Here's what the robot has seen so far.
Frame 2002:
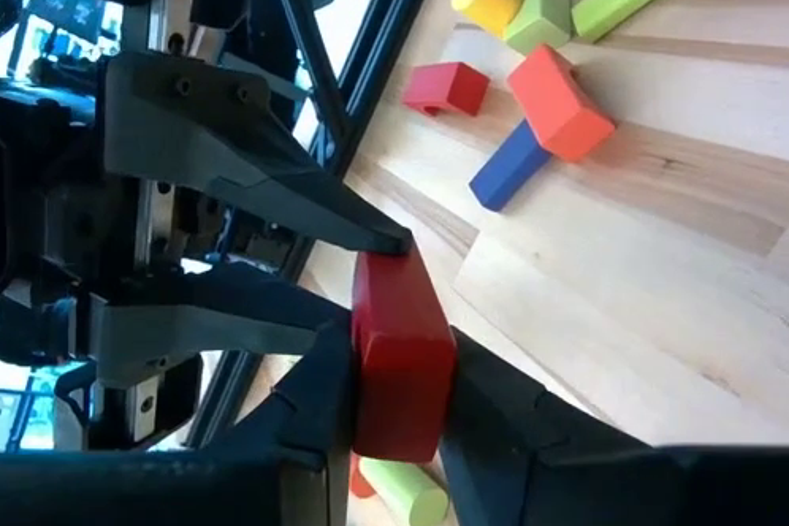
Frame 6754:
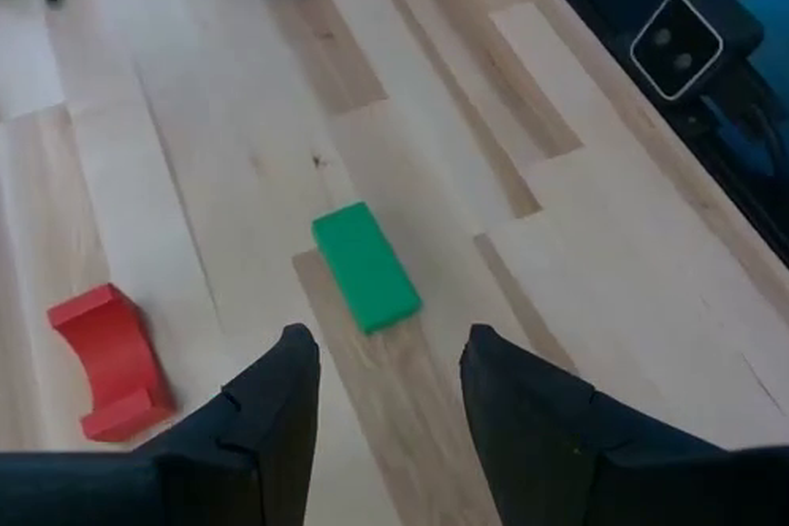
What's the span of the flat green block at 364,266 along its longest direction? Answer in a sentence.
It's 0.064 m long.

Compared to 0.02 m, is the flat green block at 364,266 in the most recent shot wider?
yes

